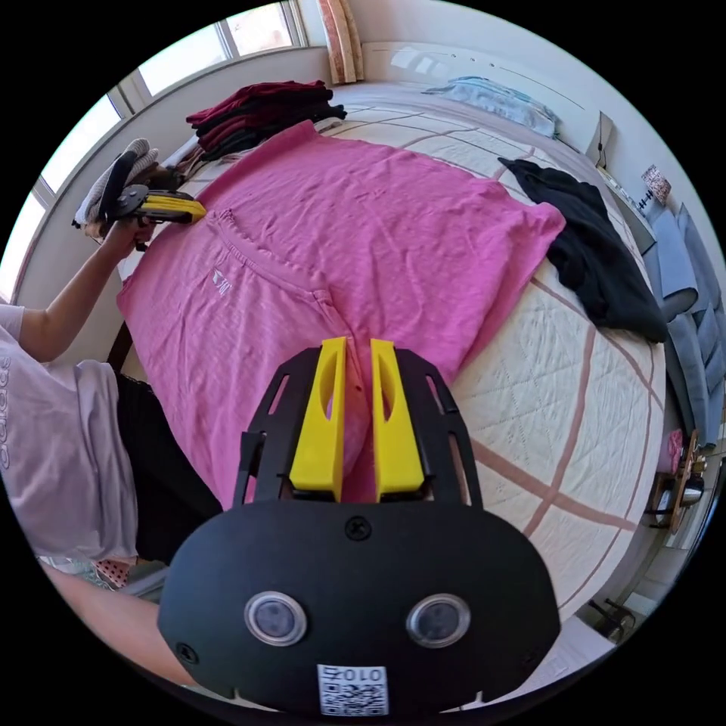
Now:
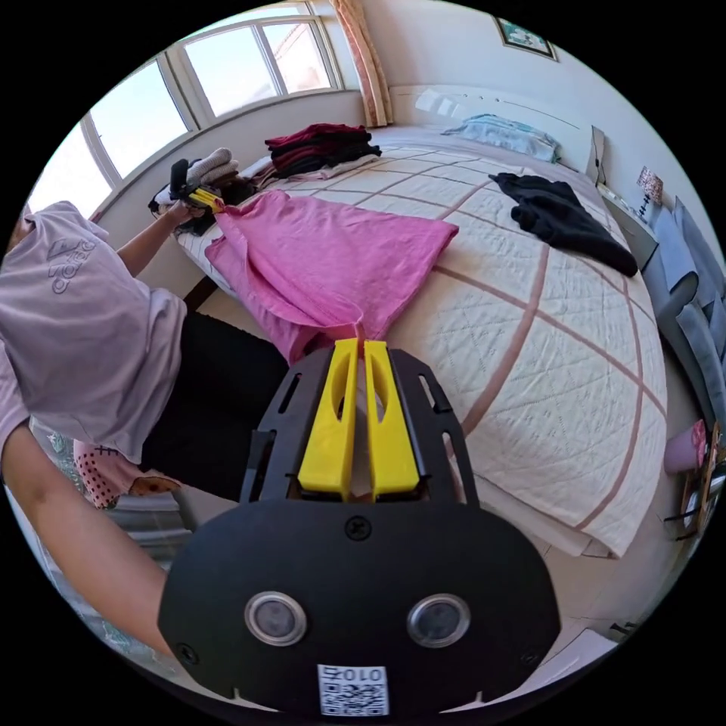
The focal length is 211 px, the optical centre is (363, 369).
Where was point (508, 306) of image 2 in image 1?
[525, 497]
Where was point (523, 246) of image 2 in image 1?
[566, 334]
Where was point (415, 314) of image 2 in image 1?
hidden
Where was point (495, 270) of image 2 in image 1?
[527, 418]
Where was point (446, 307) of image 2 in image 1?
hidden
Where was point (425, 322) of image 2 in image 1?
hidden
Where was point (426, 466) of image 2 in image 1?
on the gripper
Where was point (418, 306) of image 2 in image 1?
hidden
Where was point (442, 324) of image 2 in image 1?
hidden
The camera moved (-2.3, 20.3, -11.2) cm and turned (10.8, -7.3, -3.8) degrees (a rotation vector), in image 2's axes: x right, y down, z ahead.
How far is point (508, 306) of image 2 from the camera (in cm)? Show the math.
Match in image 1: (525, 497)
Lens distortion: too large to triangulate
Estimated depth ≈ 19.5 cm
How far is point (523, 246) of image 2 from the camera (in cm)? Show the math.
Match in image 1: (566, 334)
Lens distortion: too large to triangulate
Estimated depth ≈ 24.4 cm
